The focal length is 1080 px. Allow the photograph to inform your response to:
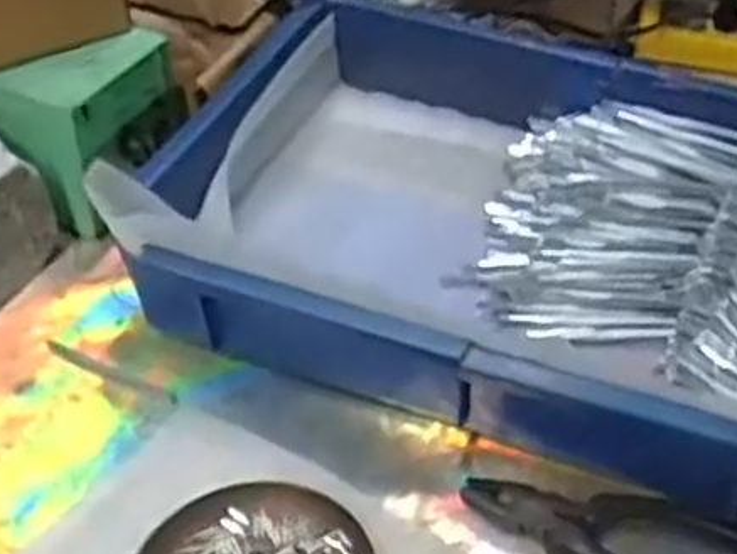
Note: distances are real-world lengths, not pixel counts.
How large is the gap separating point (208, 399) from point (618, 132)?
316 mm

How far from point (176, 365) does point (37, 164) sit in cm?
15.4

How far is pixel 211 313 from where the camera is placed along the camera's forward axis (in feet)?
1.950

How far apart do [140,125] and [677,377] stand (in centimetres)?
37.3

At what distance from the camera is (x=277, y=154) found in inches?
28.33

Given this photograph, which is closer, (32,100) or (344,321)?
(344,321)

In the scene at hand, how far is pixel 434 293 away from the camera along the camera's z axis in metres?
0.653

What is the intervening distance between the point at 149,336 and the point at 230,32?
265mm

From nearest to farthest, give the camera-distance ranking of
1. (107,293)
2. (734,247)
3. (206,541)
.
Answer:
(206,541), (734,247), (107,293)

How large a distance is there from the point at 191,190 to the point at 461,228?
0.168 metres

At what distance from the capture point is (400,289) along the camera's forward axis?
651 millimetres

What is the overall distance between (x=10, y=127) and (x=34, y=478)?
21.7 cm

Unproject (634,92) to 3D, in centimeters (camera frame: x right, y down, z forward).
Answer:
(17.8, -12.3, 71.3)

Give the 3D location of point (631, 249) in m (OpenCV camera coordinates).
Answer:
(0.163, -0.017, 0.658)

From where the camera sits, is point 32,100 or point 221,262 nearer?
point 221,262

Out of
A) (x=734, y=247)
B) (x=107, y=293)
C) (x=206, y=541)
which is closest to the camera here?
(x=206, y=541)

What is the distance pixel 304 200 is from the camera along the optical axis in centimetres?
69.3

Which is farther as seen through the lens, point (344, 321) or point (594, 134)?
point (594, 134)

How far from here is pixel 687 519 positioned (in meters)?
0.533

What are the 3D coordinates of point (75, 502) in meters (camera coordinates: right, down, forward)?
(-0.151, 0.117, 0.568)

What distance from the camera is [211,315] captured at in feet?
1.949

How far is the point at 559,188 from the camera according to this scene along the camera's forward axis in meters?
0.685

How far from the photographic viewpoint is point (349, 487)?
562 mm
